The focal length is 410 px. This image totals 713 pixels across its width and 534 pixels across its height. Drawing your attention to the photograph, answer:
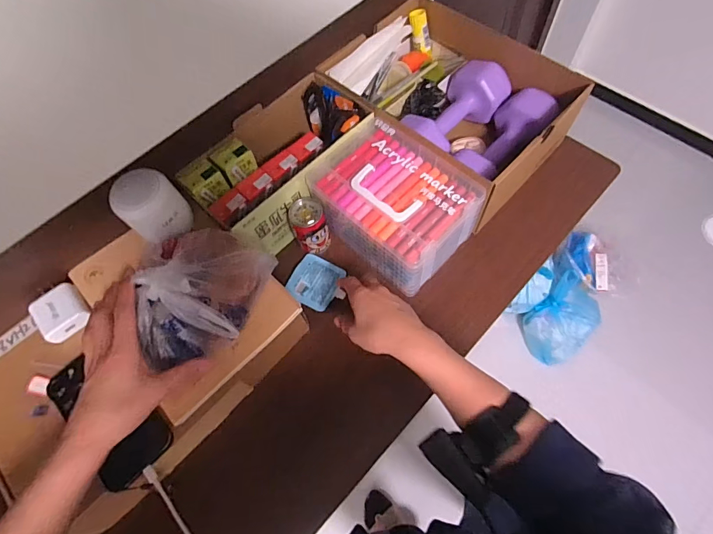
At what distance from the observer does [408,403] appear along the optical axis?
55.6cm

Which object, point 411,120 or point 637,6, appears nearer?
point 411,120

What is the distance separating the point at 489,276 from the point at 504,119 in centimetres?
26.6

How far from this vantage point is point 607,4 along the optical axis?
1.73 m

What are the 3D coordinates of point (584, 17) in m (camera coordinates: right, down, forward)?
(0.978, -1.071, 1.676)

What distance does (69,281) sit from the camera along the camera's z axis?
1.791 feet

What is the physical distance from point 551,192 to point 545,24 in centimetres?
152.6

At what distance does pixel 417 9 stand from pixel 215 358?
2.198ft

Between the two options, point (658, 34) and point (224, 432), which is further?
point (658, 34)

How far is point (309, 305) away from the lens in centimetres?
61.2

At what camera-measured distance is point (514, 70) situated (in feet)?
2.20

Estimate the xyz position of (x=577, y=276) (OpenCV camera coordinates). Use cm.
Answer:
(72.4, 2.9, 133.2)

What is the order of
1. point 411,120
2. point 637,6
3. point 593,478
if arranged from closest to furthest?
point 593,478 < point 411,120 < point 637,6

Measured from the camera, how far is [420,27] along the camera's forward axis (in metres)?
0.71

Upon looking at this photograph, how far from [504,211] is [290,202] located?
348mm

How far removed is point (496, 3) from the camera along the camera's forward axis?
1.39m

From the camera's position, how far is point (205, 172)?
0.59 m

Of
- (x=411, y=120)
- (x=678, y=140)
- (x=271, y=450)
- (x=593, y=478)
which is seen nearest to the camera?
(x=593, y=478)

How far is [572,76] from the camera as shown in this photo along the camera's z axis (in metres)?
0.59

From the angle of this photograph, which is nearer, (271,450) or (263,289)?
(263,289)

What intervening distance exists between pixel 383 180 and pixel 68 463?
0.46 m

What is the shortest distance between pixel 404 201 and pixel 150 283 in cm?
32.0

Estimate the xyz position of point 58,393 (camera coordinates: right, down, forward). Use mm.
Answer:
(-351, 148, 497)
